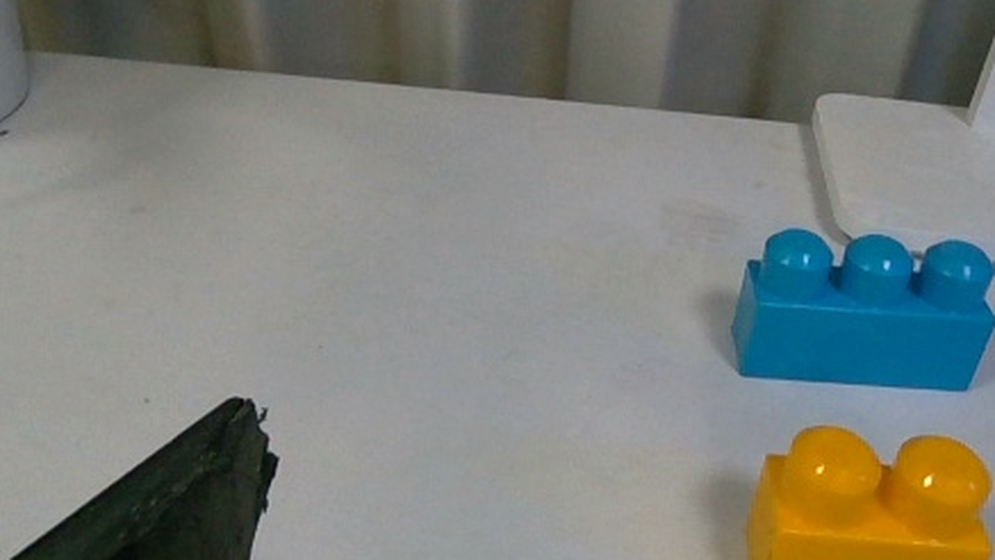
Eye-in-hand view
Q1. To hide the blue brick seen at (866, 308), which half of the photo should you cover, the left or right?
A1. Right.

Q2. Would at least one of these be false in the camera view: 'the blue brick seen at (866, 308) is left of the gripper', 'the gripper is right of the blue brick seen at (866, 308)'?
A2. Yes.

